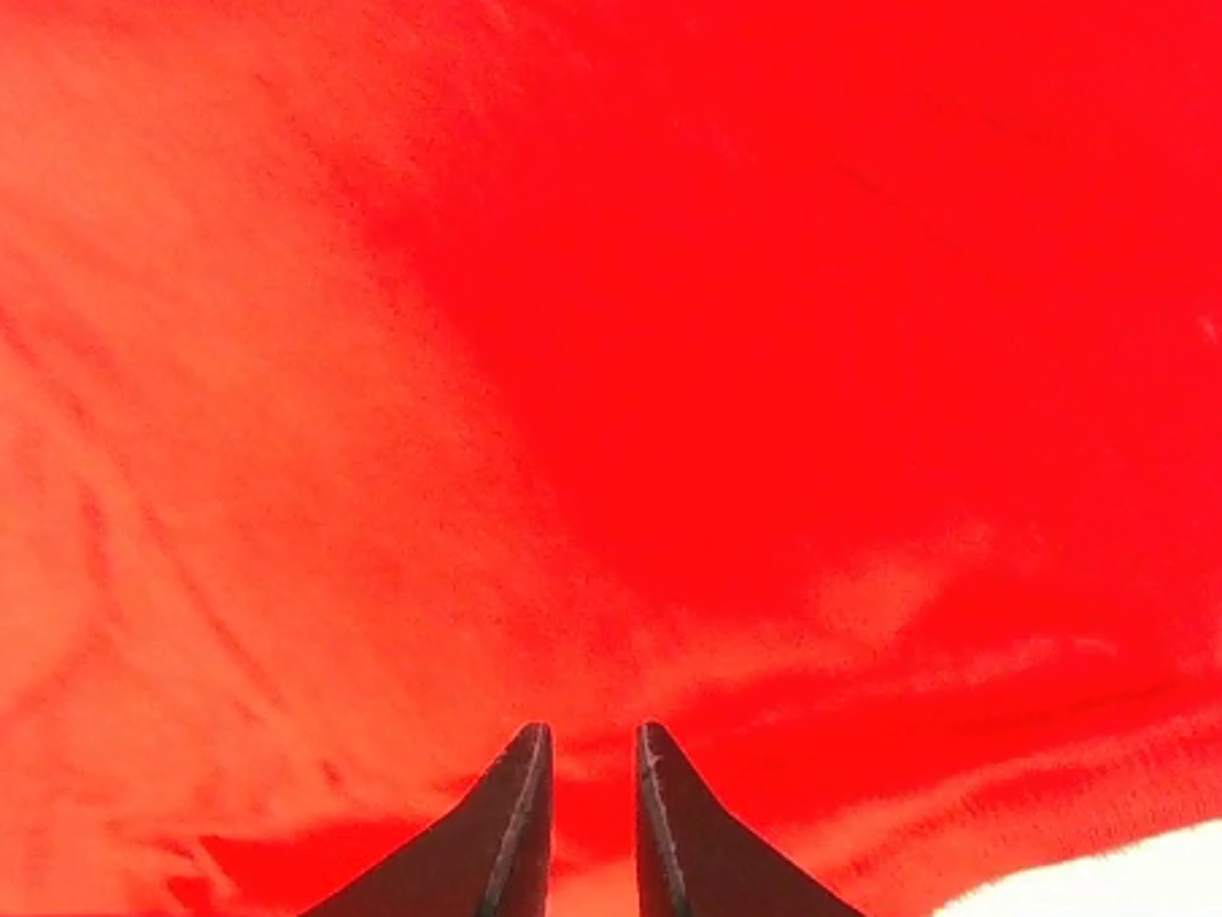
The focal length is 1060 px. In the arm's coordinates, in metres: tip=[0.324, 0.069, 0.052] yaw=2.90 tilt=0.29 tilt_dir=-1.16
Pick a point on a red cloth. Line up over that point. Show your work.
Red cloth: pixel (600, 354)
Where the gripper would land: (631, 596)
Gap right in the picture ~ -0.005 m
Gap up in the picture ~ 0.043 m
Picture right, in the arm's axes = (cos(yaw), sin(yaw)) = (cos(2.90), sin(2.90)) = (-0.971, 0.239)
Picture up, in the arm's axes = (-sin(yaw), cos(yaw)) = (-0.239, -0.971)
Move = gap right * picture right + gap up * picture up = -0.005 * (-0.971, 0.239) + 0.043 * (-0.239, -0.971) = (-0.005, -0.043) m
Goal = tip + move = (0.324, 0.069) + (-0.005, -0.043) = (0.319, 0.026) m
Length of the move = sqrt((-0.005)**2 + (-0.043)**2) = 0.043 m
Already lined up (within 0.02 m)? 0.043 >= 0.02, so no
